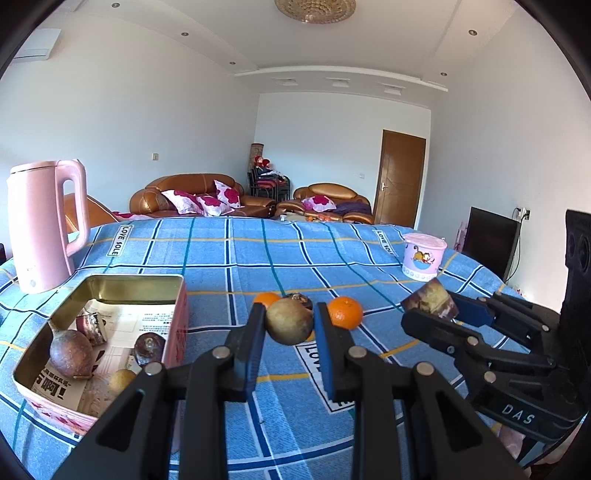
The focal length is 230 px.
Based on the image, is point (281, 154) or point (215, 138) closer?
point (215, 138)

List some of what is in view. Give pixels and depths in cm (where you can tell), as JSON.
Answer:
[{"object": "pink tub", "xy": [422, 256], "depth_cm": 40.5}, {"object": "open pink tin", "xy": [177, 324], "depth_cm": 18.3}, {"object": "round brownish-green fruit", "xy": [289, 322], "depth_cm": 10.6}, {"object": "large reddish-brown fruit", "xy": [70, 354]}, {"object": "dark brown fruit", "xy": [300, 300]}, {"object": "blue checked cloth", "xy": [258, 266], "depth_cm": 39.4}]

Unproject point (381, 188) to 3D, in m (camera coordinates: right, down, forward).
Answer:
(1.765, -1.224, 3.939)

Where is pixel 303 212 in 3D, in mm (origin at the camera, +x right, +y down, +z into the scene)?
(225, -611, 3374)

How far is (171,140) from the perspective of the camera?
240.6 centimetres

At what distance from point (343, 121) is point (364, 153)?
76.1cm

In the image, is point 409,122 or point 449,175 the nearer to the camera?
point 449,175

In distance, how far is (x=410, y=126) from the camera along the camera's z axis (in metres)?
3.41

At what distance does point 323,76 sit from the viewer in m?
2.98

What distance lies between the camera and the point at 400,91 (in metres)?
2.88

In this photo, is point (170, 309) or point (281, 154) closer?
point (170, 309)

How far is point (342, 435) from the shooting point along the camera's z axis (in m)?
0.13

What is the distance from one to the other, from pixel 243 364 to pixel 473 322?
0.520ft

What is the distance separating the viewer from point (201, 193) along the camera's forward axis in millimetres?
2751

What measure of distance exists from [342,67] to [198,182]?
2922 millimetres

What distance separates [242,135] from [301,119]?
1.22 meters

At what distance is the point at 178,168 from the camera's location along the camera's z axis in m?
2.68

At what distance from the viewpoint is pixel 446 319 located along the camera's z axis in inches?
4.53
